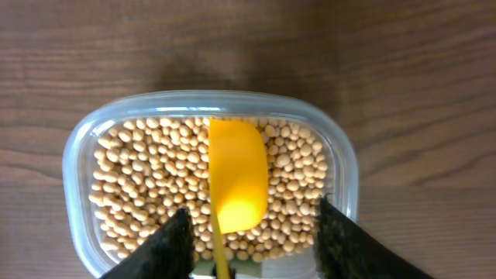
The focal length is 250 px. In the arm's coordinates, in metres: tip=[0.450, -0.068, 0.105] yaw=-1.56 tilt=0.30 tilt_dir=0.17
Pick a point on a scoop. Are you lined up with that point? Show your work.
Scoop: pixel (236, 148)
Going straight down, the gripper lands at: (249, 193)
Error right in the image ≈ -0.008 m
Error up in the image ≈ 0.024 m
Image right, in the arm's axes = (cos(yaw), sin(yaw)) = (cos(-1.56), sin(-1.56)) = (0.011, -1.000)
Image up, in the arm's axes = (-sin(yaw), cos(yaw)) = (1.000, 0.011)
Move = error right · image right + error up · image up = -0.008 · (0.011, -1.000) + 0.024 · (1.000, 0.011) = (0.024, 0.008) m
Target = tip + move = (0.450, -0.068) + (0.024, 0.008) = (0.474, -0.060) m
Distance to move = √(0.024² + 0.008²) = 0.025 m
Lined up (within 0.02 m)? 0.025 ≥ 0.02, so no
